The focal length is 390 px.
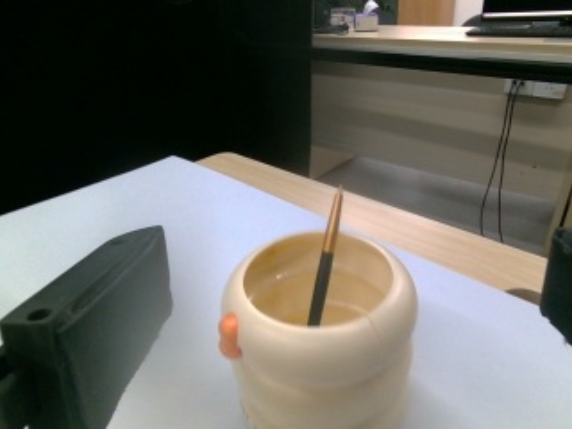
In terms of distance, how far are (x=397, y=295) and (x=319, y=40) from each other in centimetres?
138.1

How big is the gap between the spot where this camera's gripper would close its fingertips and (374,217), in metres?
0.373

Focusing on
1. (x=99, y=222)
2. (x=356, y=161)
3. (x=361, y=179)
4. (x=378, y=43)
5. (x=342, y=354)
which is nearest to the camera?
(x=342, y=354)

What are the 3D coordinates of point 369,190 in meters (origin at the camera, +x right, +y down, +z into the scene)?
(0.416, -0.121, 1.900)

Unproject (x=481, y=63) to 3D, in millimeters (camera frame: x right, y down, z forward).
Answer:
(468, -362, 885)

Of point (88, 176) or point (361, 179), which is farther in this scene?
point (361, 179)

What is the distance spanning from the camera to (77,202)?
0.523 meters

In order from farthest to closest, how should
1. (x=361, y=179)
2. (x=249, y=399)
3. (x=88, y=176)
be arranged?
(x=361, y=179)
(x=88, y=176)
(x=249, y=399)

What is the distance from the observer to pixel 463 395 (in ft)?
0.775

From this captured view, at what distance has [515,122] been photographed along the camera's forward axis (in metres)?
1.199

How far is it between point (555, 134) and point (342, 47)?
72.2 centimetres

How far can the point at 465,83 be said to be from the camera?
4.124ft

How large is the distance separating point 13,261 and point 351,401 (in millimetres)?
389

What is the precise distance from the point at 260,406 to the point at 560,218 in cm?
140.6

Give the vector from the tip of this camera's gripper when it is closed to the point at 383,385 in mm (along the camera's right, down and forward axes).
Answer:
(29, 75, 74)

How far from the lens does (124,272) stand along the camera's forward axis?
7.5 centimetres

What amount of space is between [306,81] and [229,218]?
96.7 cm

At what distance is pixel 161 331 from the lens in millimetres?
311

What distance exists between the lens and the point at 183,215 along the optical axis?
1.549 ft

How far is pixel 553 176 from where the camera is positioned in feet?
3.923

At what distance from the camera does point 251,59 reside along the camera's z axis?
4.505 feet

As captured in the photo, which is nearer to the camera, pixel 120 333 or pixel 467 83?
pixel 120 333

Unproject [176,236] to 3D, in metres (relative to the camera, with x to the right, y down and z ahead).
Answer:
(-0.118, 0.024, 0.431)

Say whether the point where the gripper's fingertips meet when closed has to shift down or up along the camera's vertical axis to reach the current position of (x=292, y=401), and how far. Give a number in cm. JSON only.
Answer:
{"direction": "down", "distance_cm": 8.1}

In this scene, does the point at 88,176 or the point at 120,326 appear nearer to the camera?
the point at 120,326

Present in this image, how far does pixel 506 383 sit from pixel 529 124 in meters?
1.202

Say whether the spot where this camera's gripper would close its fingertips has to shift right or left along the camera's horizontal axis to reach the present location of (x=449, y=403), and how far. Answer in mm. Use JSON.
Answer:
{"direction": "right", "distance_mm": 84}
